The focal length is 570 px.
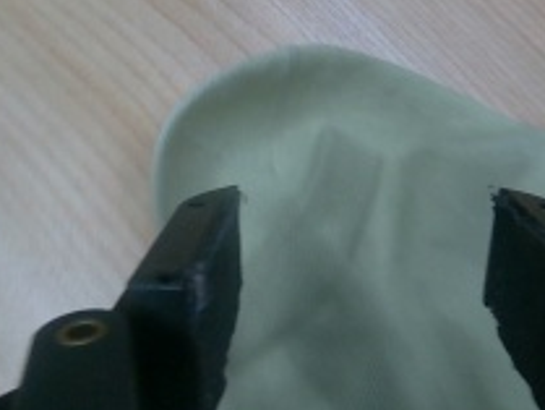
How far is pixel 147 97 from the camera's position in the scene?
16.0cm

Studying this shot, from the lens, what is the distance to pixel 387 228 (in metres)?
0.134

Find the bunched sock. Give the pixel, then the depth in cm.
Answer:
[342, 131], 13.8 cm

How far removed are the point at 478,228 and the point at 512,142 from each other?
0.108 ft

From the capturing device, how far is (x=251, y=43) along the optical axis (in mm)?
164

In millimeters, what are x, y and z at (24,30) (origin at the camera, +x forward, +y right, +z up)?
(170, -72, 51)

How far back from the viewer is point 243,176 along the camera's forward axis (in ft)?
0.437

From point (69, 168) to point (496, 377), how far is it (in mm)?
119

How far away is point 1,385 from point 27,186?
50 mm

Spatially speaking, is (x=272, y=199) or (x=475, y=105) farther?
(x=475, y=105)

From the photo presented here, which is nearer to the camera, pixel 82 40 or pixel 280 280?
pixel 280 280

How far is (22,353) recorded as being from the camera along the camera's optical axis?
14.1cm

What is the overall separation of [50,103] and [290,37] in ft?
0.229

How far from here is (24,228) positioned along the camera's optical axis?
0.495ft

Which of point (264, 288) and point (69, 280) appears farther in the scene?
point (69, 280)

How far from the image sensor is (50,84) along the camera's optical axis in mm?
164

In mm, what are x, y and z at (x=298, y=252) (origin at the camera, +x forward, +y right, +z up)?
(122, 6, -10)

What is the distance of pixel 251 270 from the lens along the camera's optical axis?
0.119m
